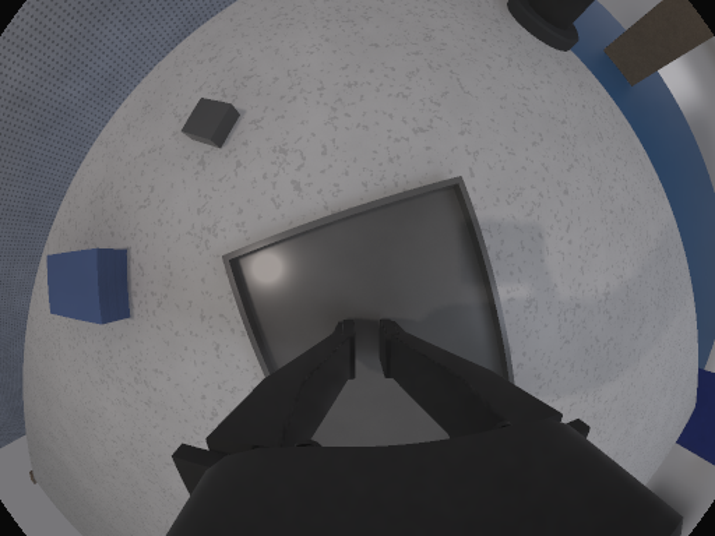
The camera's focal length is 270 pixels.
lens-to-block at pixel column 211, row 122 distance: 14.1 cm.
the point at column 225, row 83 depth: 15.6 cm.
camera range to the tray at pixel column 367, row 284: 15.7 cm.
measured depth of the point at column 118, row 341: 16.0 cm.
